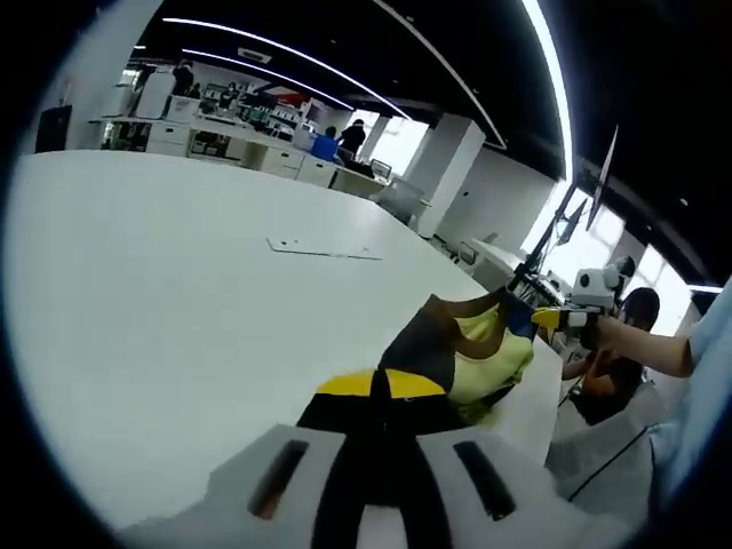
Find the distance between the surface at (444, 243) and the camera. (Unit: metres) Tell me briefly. The surface at (444, 243) sits about 4.91 metres away.
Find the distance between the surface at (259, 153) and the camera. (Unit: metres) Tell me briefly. The surface at (259, 153) sits about 1.99 metres away.
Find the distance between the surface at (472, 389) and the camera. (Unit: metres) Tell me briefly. The surface at (472, 389) sits about 0.21 metres away.
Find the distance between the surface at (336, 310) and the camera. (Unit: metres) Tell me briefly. The surface at (336, 310) sits about 0.36 metres away.
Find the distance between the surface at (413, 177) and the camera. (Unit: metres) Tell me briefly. The surface at (413, 177) sits about 4.40 metres away.
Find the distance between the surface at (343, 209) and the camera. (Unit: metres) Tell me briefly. The surface at (343, 209) sits about 0.86 metres away.
